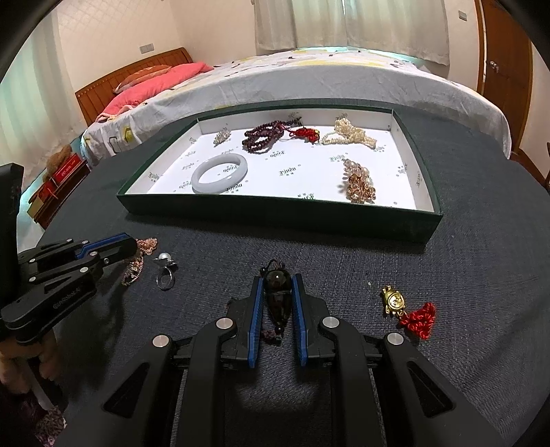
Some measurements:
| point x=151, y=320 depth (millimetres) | 132 |
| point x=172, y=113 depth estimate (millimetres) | 588 |
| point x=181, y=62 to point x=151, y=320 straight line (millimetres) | 2409 |
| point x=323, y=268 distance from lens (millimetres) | 141 |
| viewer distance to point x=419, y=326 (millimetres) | 91 |
